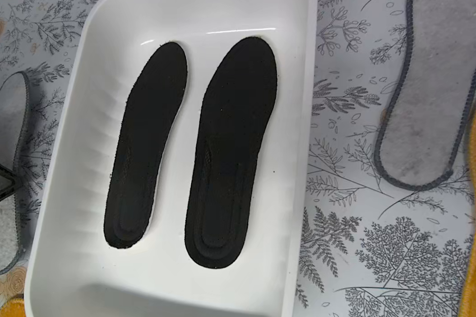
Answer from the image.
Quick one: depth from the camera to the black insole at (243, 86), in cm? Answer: The camera is 32.6 cm from the black insole at (243, 86).
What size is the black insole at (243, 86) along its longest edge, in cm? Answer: It comes to about 23.6 cm.
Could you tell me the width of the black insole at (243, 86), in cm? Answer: About 6.5 cm across.
